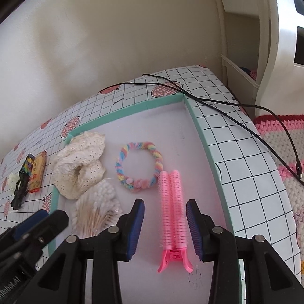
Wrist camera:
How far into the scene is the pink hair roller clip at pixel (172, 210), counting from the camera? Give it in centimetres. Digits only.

13.0

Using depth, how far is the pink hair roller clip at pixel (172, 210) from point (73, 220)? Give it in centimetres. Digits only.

12.8

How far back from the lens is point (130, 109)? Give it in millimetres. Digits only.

239

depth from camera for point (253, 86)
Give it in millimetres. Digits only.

231

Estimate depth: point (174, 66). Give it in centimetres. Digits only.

40.5

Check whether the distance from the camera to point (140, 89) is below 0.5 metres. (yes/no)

yes

